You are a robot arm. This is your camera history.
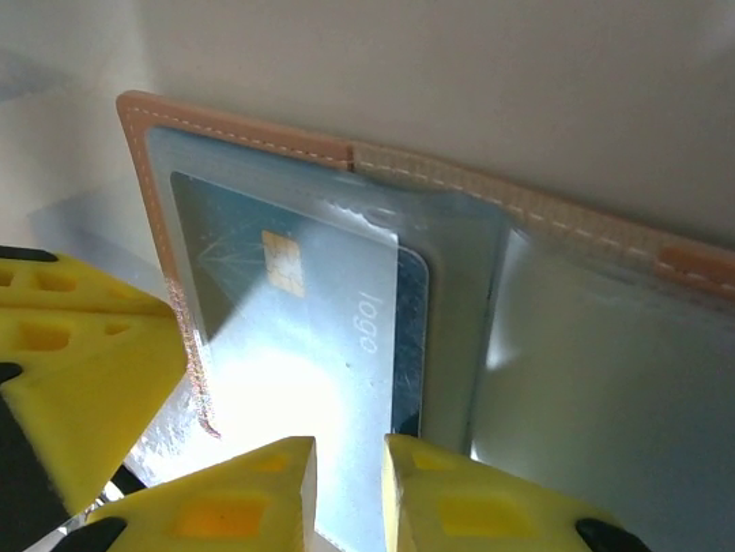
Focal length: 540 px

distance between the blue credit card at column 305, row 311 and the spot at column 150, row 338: 42 millimeters
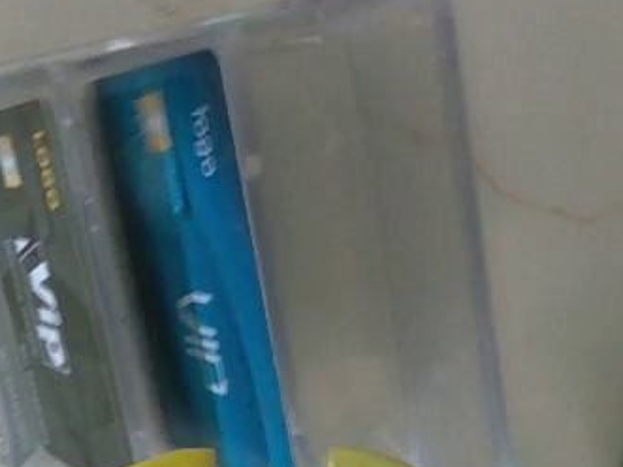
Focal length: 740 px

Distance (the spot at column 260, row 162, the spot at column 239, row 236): 54 millimeters
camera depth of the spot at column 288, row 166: 178 millimeters
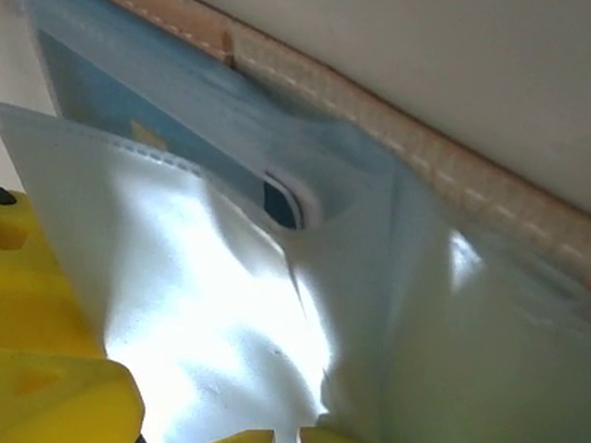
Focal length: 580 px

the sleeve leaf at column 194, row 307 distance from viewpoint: 89 millimeters
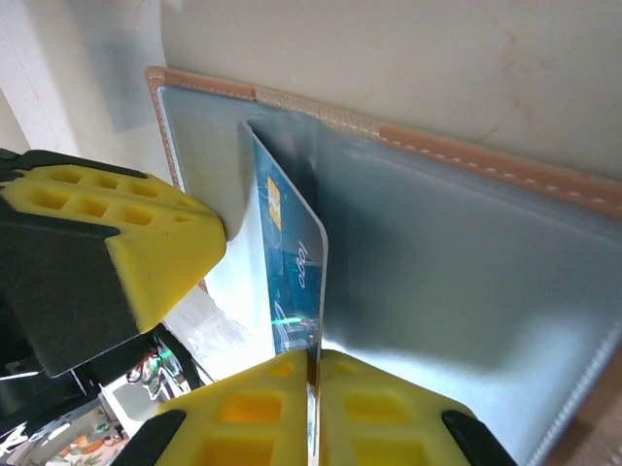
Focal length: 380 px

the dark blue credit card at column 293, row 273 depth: 101 millimeters
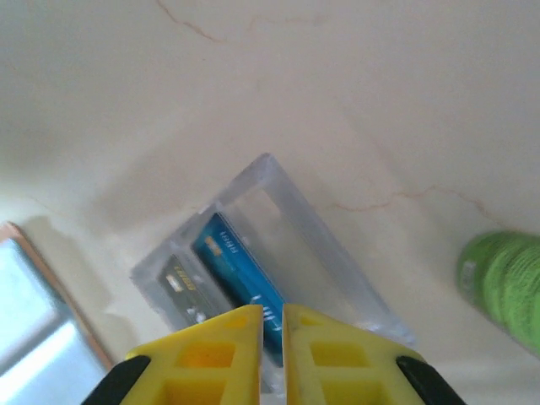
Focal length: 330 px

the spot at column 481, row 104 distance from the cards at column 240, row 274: 162 millimeters
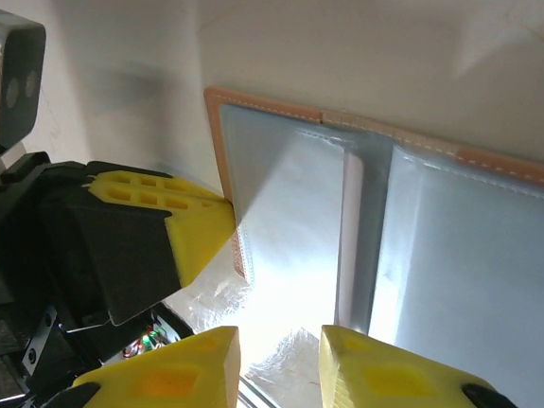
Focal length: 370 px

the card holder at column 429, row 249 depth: 104 millimeters
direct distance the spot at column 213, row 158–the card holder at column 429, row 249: 111 millimeters
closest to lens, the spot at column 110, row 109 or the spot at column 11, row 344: the spot at column 11, row 344
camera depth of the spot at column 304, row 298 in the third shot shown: 70 millimeters
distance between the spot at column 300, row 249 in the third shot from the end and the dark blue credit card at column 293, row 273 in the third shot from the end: 10 millimeters
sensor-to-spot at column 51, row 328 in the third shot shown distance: 109 millimeters
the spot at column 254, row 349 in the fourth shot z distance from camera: 197 millimeters
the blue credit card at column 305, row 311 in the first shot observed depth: 97 millimeters
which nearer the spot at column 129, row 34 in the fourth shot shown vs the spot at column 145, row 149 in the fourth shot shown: the spot at column 129, row 34 in the fourth shot shown
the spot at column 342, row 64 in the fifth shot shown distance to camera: 197 millimeters
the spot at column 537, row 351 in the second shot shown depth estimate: 184 millimeters
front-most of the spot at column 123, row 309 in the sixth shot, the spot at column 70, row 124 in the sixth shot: the spot at column 123, row 309 in the sixth shot
